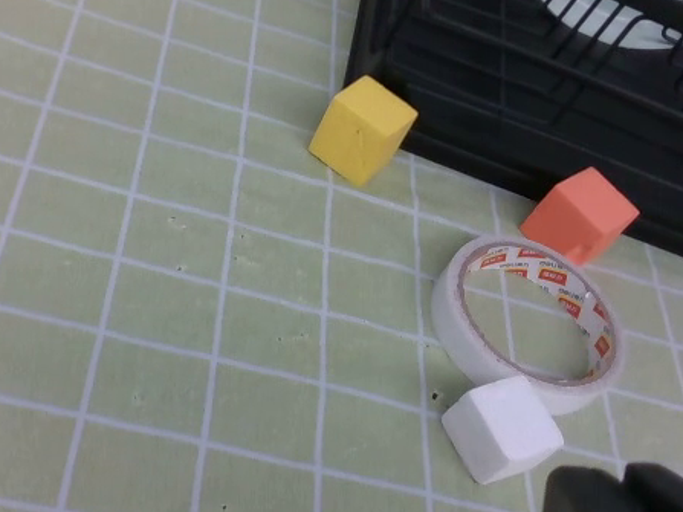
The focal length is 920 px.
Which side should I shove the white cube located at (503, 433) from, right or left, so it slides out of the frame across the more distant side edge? right
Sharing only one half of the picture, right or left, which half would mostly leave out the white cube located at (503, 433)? left
